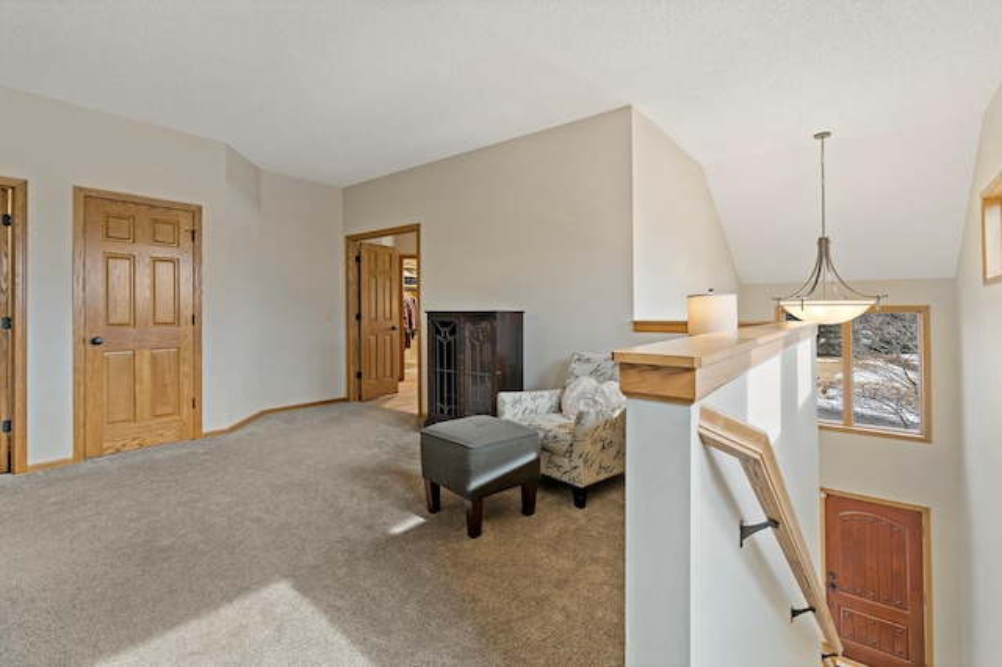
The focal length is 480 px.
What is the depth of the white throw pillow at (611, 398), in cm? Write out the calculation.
Edge pixels: (601, 383), (623, 409)
True span ≈ 23.0 cm
Span in the image = sqrt((623 - 601)^2 + (409 - 383)^2) = 34 px
Distance = focal length * true span / span in the image = 480 * 23.0 / 34 = 324.7 cm
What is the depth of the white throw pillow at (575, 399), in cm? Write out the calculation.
Edge pixels: (591, 377), (562, 414)
True span ≈ 32.7 cm
Span in the image = sqrt((591 - 562)^2 + (414 - 377)^2) = 47 px
Distance = focal length * true span / span in the image = 480 * 32.7 / 47 = 334.0 cm
